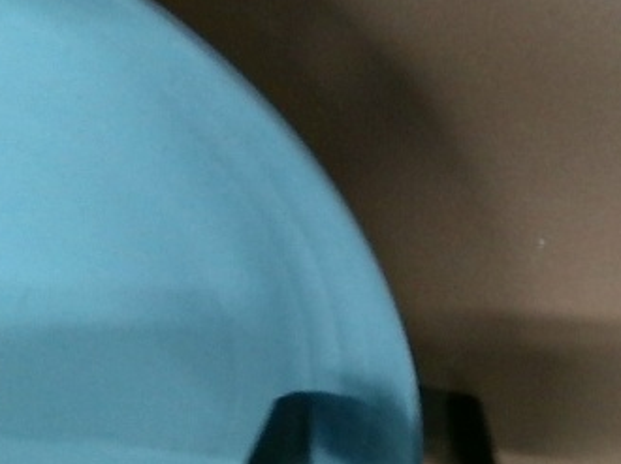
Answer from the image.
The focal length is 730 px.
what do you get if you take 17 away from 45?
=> 28
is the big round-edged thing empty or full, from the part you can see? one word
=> empty
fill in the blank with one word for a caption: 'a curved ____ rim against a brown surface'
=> blue
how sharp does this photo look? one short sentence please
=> it's fairly soft and blurry, with some grain.
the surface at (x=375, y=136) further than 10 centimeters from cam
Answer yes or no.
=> yes
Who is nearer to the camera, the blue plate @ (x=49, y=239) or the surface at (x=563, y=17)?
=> surface at (x=563, y=17)
